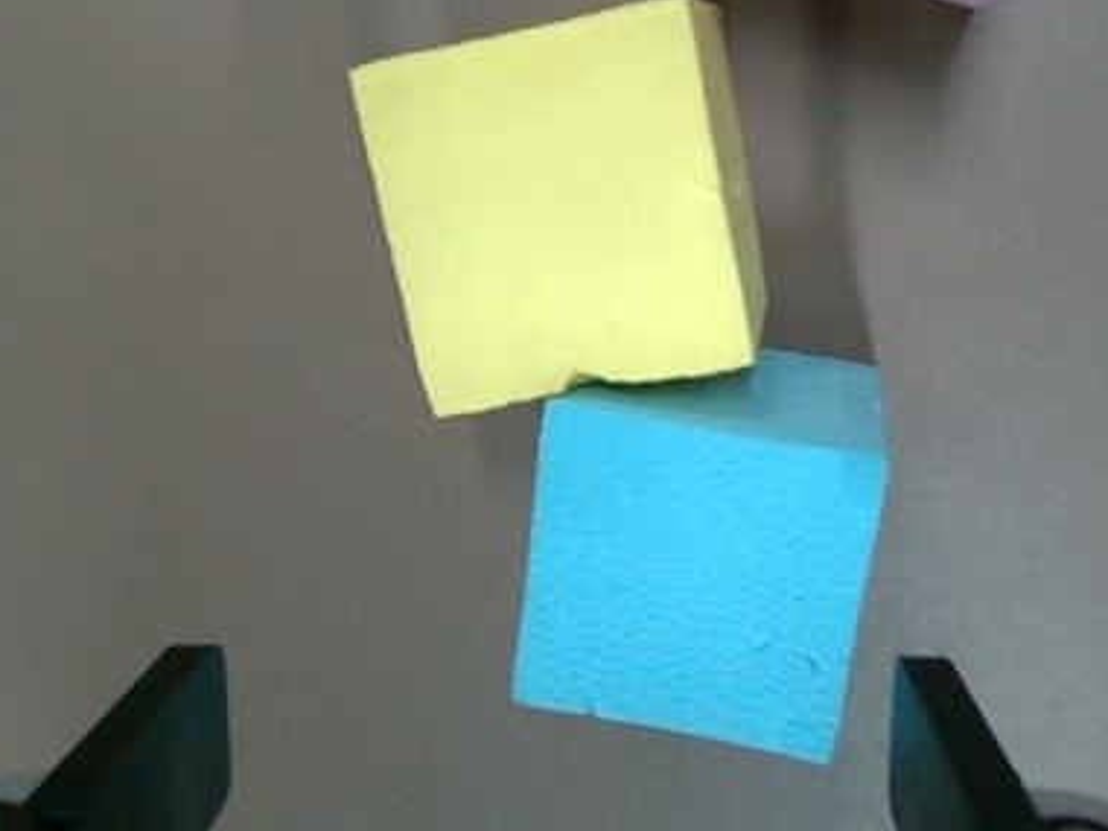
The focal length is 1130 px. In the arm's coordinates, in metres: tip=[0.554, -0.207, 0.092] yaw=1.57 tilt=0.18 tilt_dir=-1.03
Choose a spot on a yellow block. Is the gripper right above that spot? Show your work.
Yellow block: at (555, 164)
Where the gripper would land: (605, 601)
Error right in the picture ≈ -0.007 m
Error up in the picture ≈ 0.077 m
Picture right, in the arm's axes = (cos(yaw), sin(yaw)) = (cos(1.57), sin(1.57)) = (0.001, 1.000)
Picture up, in the arm's axes = (-sin(yaw), cos(yaw)) = (-1.000, 0.001)
Move = error right · picture right + error up · picture up = -0.007 · (0.001, 1.000) + 0.077 · (-1.000, 0.001) = (-0.077, -0.007) m
New position = tip + move = (0.554, -0.207) + (-0.077, -0.007) = (0.477, -0.214) m
Length of the move = √((-0.077)² + (-0.007)²) = 0.077 m
Lined up (within 0.02 m)? 0.077 ≥ 0.02, so no
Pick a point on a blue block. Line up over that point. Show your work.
Blue block: at (704, 508)
Where the gripper would land: (605, 601)
Error right in the picture ≈ 0.017 m
Error up in the picture ≈ 0.018 m
Picture right, in the arm's axes = (cos(yaw), sin(yaw)) = (cos(1.57), sin(1.57)) = (0.001, 1.000)
Picture up, in the arm's axes = (-sin(yaw), cos(yaw)) = (-1.000, 0.001)
Move = error right · picture right + error up · picture up = 0.017 · (0.001, 1.000) + 0.018 · (-1.000, 0.001) = (-0.018, 0.017) m
New position = tip + move = (0.554, -0.207) + (-0.018, 0.017) = (0.536, -0.190) m
Length of the move = √((-0.018)² + 0.017²) = 0.025 m
Lined up before the move (within 0.02 m)? 0.025 ≥ 0.02, so no
